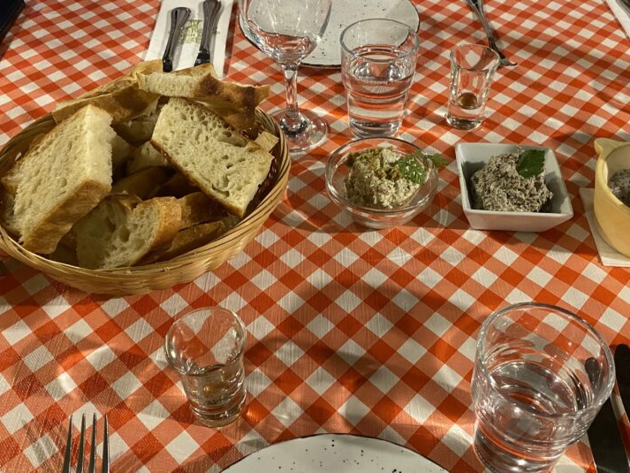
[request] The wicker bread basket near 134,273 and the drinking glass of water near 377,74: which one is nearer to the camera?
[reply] wicker bread basket
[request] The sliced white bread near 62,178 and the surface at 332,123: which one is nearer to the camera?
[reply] sliced white bread near 62,178
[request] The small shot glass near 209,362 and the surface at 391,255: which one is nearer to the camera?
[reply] small shot glass near 209,362
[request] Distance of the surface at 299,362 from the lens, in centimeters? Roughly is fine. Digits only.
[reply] 57
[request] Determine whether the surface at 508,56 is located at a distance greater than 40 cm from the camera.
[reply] Yes
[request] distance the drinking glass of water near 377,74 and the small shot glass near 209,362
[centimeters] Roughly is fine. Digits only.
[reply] 33
